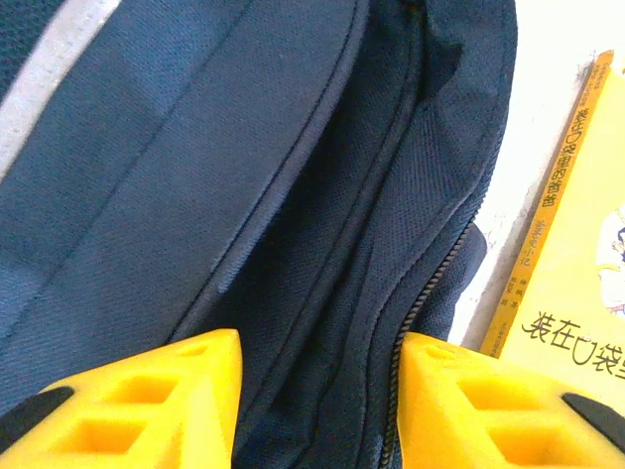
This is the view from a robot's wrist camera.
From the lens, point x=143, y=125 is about 8.9 cm away.
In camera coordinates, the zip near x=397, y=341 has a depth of 8.9 cm.
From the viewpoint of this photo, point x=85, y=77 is 8.5 cm away.
